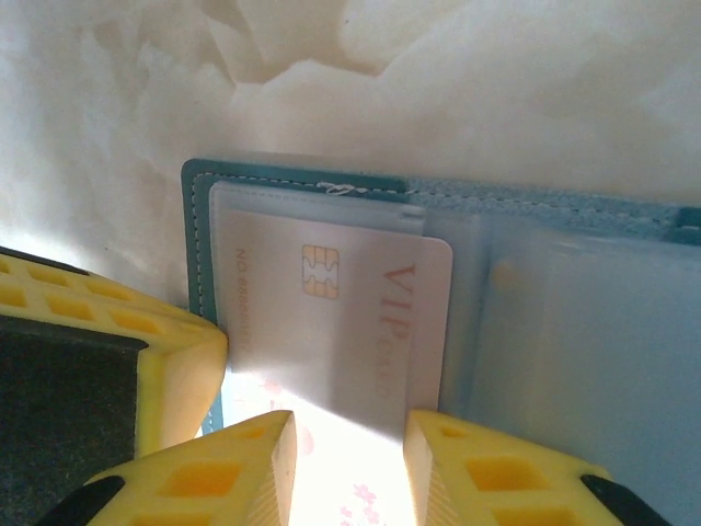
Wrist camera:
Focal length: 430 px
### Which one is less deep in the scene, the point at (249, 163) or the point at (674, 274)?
point at (674, 274)

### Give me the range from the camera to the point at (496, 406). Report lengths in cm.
8.4

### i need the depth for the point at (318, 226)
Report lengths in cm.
9.2

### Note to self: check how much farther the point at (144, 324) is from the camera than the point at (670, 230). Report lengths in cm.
2.1

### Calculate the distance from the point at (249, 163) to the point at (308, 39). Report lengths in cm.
3.0

